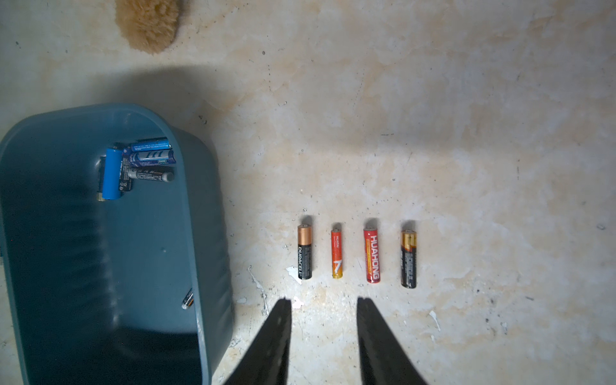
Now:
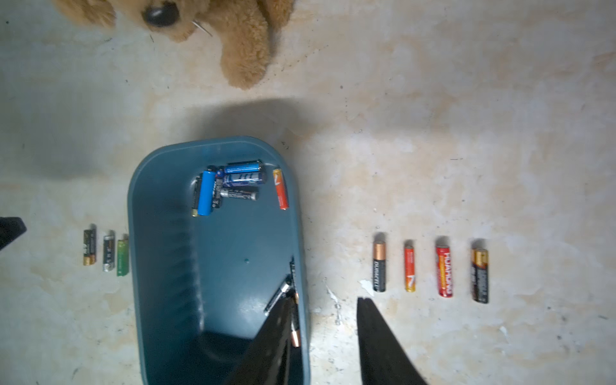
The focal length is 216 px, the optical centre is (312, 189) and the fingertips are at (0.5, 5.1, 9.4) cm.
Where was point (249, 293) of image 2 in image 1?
[168, 285]
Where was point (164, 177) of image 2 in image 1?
[52, 155]
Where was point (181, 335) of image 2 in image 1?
[86, 332]
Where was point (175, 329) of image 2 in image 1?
[76, 326]
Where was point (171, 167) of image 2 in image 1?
[64, 144]
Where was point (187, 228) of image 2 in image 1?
[94, 215]
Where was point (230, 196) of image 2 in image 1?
[139, 177]
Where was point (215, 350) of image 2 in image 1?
[131, 346]
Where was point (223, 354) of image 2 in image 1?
[139, 350]
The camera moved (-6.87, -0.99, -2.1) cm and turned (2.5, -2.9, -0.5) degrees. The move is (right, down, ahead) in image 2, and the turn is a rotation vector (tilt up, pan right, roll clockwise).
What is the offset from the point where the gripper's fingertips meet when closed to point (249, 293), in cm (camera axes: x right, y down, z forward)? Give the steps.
In image 1: (168, 285)
Lens distortion: small
With the camera's turn undone = (168, 285) rotated by (-2.5, 2.9, 0.5) degrees = (180, 292)
Disparity in x = 180 - 249 = -69 px
Pixels from centre = 180 - 312 = -132 px
Depth = (focal length * move right - pixels from centre * move ahead) / disparity = (216 * (-6.87) - (-132) * (-2.1)) / (-69) = (-1483.92 - 277.2) / (-69) = -1761.12 / (-69) = 25.5 cm
Right of the camera ~ -7.4 cm
Down from the camera ~ 11.5 cm
Offset = (right, down, depth) - fingertips = (-7.4, 11.5, 25.5) - (0.5, 5.1, 9.4) = (-7.9, 6.4, 16.1) cm
Between the fingers? no
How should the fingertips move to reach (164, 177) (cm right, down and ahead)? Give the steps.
In image 1: (52, 155)
Lens distortion: small
With the camera's turn undone = (52, 155) rotated by (-2.5, 2.9, 0.5) degrees = (79, 164)
Disparity in x = 79 - 164 = -85 px
Pixels from centre = 79 - 312 = -233 px
Depth = (focal length * move right - pixels from centre * move ahead) / disparity = (216 * (-6.87) - (-233) * (-2.1)) / (-85) = (-1483.92 - 489.3) / (-85) = -1973.22 / (-85) = 23.2 cm
Right of the camera = (x - centre x) * depth / focal length = (164 - 312) * 23.2 / 216 = -15.9 cm
Down from the camera = (y - centre y) * depth / focal length = (177 - 189) * 23.2 / 216 = -1.3 cm
Offset = (right, down, depth) - fingertips = (-15.9, -1.3, 23.2) - (0.5, 5.1, 9.4) = (-16.4, -6.4, 13.8) cm
Between the fingers? no
